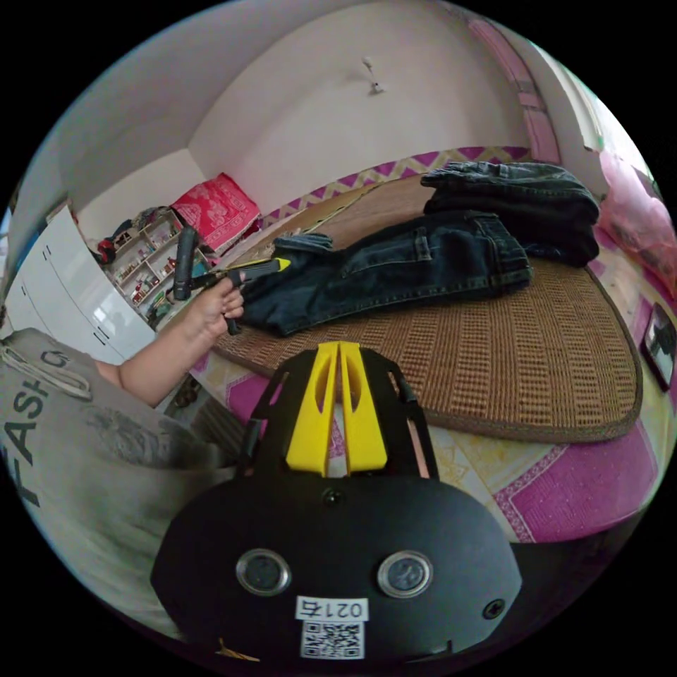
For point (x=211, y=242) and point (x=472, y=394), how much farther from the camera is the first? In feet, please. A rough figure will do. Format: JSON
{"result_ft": 6}
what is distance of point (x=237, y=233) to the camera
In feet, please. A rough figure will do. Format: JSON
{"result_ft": 7}
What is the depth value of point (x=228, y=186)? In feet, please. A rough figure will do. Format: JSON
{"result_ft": 7}
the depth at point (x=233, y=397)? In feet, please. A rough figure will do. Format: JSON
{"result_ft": 1}
